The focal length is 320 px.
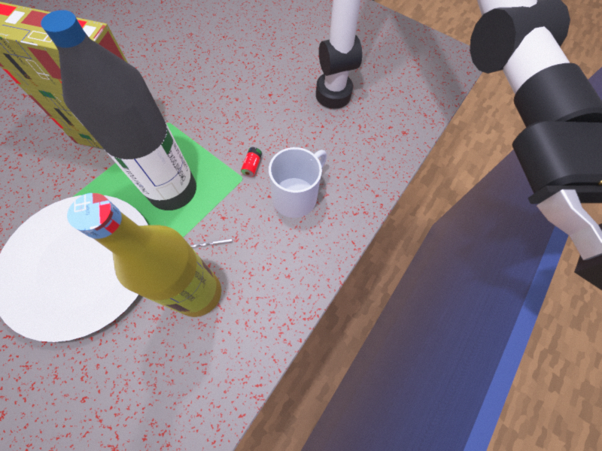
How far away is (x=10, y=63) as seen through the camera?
1.437 ft

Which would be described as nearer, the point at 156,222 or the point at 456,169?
the point at 156,222

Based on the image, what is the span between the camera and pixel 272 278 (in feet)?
1.71

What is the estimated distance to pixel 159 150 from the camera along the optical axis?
432 mm

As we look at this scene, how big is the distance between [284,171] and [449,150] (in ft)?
4.30

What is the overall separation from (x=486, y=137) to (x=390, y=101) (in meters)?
1.23

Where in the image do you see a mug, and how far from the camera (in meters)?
(296, 177), 0.588 meters

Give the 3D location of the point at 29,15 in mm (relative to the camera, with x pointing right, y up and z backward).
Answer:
(-353, 274, -413)

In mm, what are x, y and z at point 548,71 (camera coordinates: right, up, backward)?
(213, 133, -273)

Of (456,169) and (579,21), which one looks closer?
(456,169)

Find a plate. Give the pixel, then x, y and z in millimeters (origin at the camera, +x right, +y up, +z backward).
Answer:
(60, 277), at (-381, -83, -504)

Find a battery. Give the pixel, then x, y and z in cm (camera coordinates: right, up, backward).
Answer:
(251, 161), at (-9.0, 11.6, -57.8)

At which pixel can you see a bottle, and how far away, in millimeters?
(148, 257), 294 millimeters

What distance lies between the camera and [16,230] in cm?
51.5

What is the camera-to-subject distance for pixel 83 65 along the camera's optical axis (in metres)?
0.32

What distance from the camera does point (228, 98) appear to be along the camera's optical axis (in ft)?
2.19

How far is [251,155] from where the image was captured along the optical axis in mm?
582

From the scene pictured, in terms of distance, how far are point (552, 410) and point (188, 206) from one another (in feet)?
4.72

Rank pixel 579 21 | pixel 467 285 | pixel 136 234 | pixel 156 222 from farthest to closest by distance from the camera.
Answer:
pixel 579 21
pixel 467 285
pixel 156 222
pixel 136 234

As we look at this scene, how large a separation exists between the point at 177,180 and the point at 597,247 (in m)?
0.50

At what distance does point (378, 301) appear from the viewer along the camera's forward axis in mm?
1278
